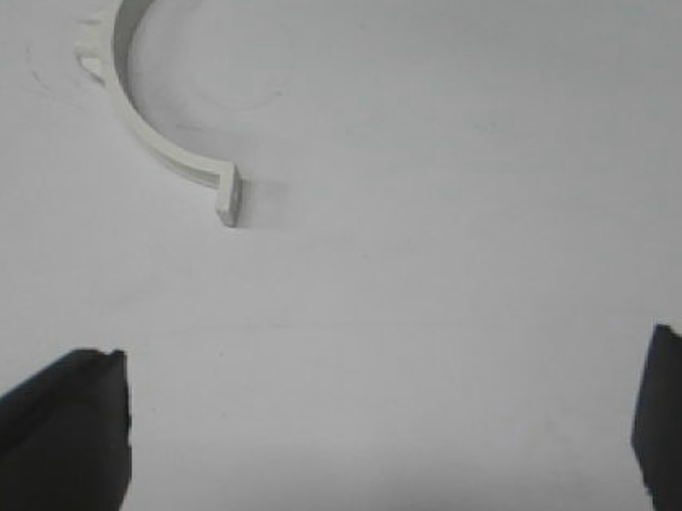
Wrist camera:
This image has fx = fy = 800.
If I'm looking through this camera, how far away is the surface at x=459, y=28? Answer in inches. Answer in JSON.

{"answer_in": 13.9}

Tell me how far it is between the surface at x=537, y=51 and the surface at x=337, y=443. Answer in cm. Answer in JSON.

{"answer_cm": 18.9}

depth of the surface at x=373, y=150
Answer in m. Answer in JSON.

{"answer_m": 0.338}

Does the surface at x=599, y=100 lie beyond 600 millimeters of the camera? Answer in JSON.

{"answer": false}

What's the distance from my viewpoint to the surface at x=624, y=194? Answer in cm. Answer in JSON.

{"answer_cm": 32.9}

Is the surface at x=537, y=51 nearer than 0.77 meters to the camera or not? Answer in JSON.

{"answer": true}

